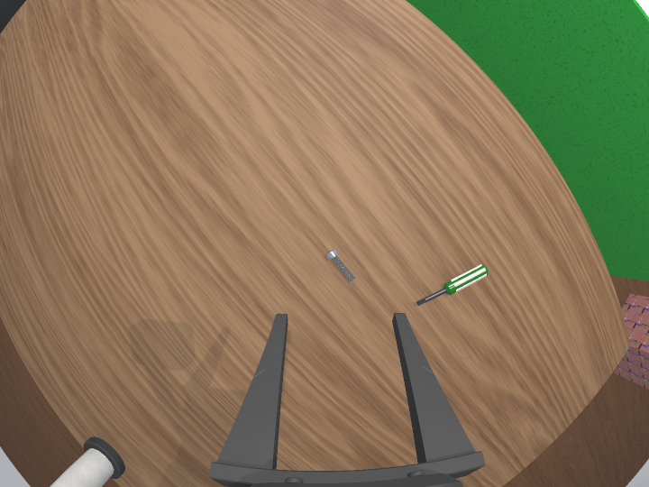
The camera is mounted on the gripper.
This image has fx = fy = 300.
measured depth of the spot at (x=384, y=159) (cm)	33
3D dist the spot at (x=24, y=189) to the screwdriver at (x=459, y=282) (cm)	71
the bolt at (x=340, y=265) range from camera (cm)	32
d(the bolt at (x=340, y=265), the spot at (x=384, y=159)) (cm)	13
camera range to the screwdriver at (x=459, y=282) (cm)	31
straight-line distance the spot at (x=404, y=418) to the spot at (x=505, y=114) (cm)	43
